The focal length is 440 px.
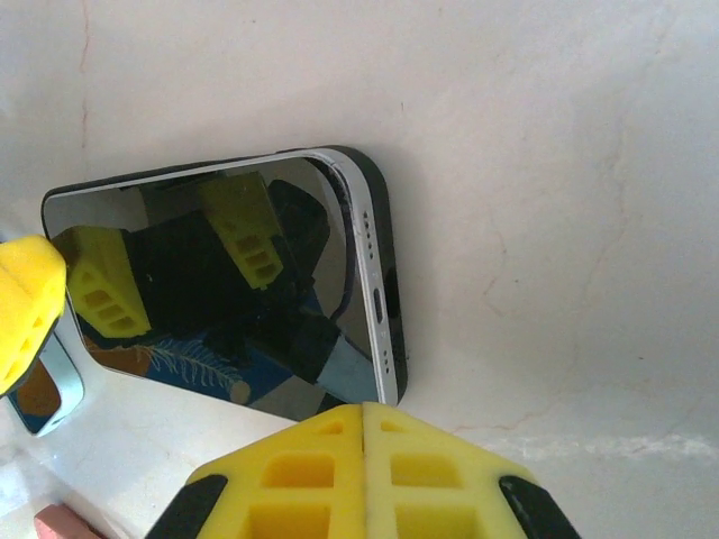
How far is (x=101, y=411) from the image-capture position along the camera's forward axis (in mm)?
218

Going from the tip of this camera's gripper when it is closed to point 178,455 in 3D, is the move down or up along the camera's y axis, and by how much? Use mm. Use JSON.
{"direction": "down", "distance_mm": 47}

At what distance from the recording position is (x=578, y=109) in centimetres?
8.3

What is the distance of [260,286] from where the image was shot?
0.384 ft

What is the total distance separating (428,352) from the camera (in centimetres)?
11.3

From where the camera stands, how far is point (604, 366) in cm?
9.2

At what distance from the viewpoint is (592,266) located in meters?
0.089

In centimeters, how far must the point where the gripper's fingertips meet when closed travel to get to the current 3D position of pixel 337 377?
2.1

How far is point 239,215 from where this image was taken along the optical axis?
0.373 feet

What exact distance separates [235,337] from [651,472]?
0.351ft

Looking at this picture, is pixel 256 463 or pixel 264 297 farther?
pixel 264 297

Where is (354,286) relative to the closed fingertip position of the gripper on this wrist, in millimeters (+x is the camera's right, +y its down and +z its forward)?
(-2, -30, 8)

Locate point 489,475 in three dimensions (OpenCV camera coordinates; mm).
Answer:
(19, 30, 64)

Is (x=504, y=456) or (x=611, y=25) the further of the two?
(x=504, y=456)

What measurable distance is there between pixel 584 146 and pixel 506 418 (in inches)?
2.54

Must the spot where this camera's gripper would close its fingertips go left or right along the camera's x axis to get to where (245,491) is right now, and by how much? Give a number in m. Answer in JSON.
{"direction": "left", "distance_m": 0.017}

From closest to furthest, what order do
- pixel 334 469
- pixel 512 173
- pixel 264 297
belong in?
pixel 334 469
pixel 512 173
pixel 264 297

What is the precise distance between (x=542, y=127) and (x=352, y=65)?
0.046m

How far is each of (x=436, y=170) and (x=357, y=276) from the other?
0.030 metres

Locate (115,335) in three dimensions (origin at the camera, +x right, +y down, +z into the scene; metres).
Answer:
(-0.091, 0.025, 0.165)

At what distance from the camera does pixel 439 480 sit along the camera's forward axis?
73mm

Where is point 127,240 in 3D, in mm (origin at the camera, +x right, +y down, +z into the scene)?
(-75, -9, 143)

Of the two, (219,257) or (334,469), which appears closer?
(334,469)

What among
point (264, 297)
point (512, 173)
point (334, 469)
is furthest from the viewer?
point (264, 297)

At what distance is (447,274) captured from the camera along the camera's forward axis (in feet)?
0.344

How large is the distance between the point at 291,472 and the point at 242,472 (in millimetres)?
11

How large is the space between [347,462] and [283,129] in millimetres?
86
